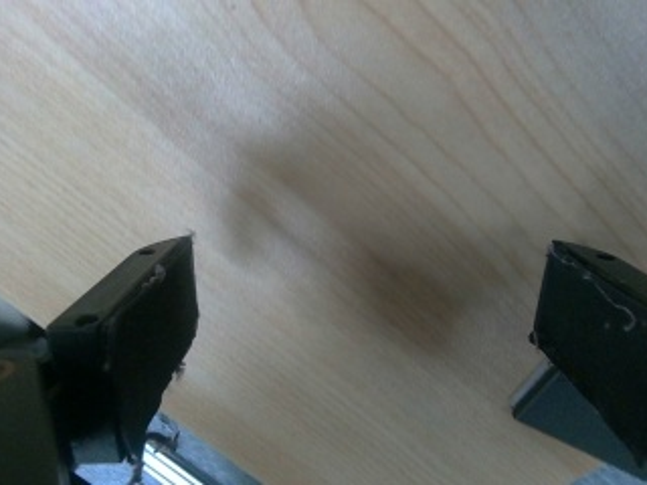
Not the pixel distance, the real one: how far is the spot at [243, 75] from the spot at [35, 89]?
Options: 31 mm | 54 mm
=> 54 mm
What is the Euclidean distance between the spot at [249, 203] and the spot at [431, 239]?
Options: 8 mm | 47 mm | 15 mm | 26 mm
=> 47 mm
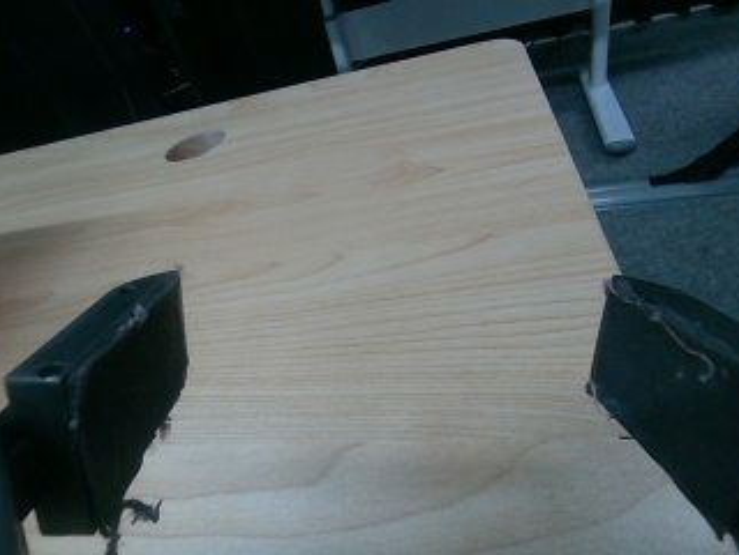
Not the pixel distance, the real one: how far is the spot at [458, 102] from the spot at [606, 160]?
Options: 584 mm | 312 mm | 166 mm | 1094 mm
=> 1094 mm
What is the Euclidean distance between the spot at [439, 82] and the spot at [534, 410]?
Options: 162 mm | 278 mm
=> 278 mm
